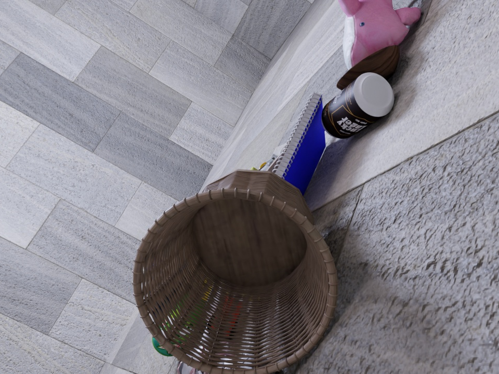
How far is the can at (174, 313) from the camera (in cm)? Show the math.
Opposite edges: (205, 292), (161, 354)
Real size ≈ 17.1 cm
Size in the image = √((205 − 161)² + (354 − 292)²) = 76 px
Focal length ≈ 480 px
Depth = focal length × real size / size in the image = 480 × 17.1 / 76 = 108.0 cm
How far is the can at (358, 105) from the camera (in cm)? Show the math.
Opposite edges: (323, 126), (390, 85)
Real size ≈ 12.7 cm
Size in the image = √((390 − 323)² + (126 − 85)²) = 79 px
Depth = focal length × real size / size in the image = 480 × 12.7 / 79 = 77.2 cm
